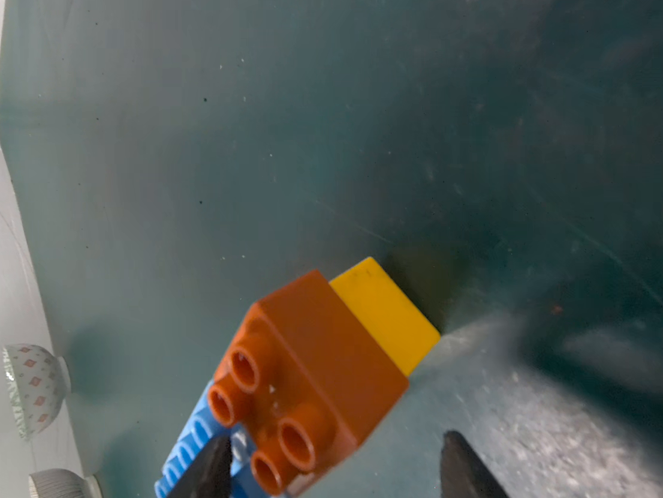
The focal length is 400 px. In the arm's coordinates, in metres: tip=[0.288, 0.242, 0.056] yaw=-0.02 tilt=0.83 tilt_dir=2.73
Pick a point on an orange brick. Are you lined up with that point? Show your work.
Orange brick: pixel (314, 369)
Where the gripper would land, going straight down: (324, 461)
Offset right in the picture ≈ 0.004 m
Offset up in the picture ≈ 0.027 m
Picture right, in the arm's axes = (cos(yaw), sin(yaw)) = (cos(-0.02), sin(-0.02)) = (1.000, -0.020)
Picture up, in the arm's axes = (-sin(yaw), cos(yaw)) = (0.020, 1.000)
Move = offset right × picture right + offset up × picture up = 0.004 × (1.000, -0.020) + 0.027 × (0.020, 1.000) = (0.005, 0.027) m
Target = tip + move = (0.288, 0.242) + (0.005, 0.027) = (0.293, 0.269) m
Length of the move = √(0.005² + 0.027²) = 0.027 m
Lined up (within 0.02 m)? 0.027 ≥ 0.02, so no
